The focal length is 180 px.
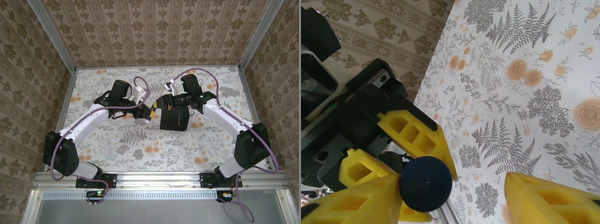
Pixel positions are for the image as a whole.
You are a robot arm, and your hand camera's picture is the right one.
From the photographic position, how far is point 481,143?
377 millimetres

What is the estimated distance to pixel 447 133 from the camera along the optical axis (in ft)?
1.569

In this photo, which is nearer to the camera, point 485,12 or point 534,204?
point 534,204

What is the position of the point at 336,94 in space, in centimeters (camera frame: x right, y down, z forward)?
(-8.5, -1.2, 13.2)

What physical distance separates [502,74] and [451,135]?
0.641 ft

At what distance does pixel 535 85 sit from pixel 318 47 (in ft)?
0.973

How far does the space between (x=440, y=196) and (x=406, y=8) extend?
645mm

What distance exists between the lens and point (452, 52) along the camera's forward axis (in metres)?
0.528

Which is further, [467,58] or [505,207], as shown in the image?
[467,58]

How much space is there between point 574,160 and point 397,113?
0.782ft

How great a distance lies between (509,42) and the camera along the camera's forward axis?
36.3 centimetres

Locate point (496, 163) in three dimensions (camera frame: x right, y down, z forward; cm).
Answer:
(8.3, 9.6, 33.7)

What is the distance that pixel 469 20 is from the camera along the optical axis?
0.490 m

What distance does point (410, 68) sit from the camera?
69.2 cm

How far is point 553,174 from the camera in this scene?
255 millimetres

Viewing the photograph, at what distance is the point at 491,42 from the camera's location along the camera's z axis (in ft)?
1.329

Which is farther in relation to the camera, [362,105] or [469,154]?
[469,154]
